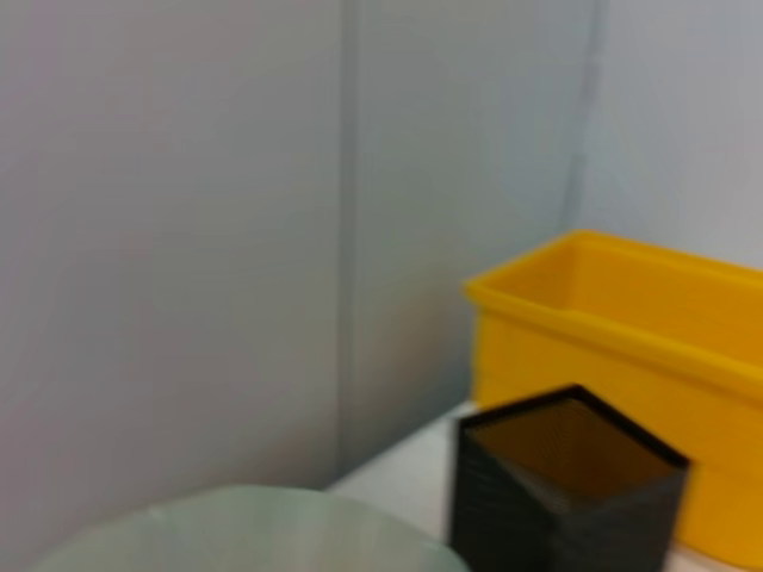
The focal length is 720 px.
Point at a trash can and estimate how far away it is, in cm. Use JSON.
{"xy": [565, 487], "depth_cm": 35.9}
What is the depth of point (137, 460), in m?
0.366
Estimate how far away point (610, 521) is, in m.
0.276
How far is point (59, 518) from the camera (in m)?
0.339
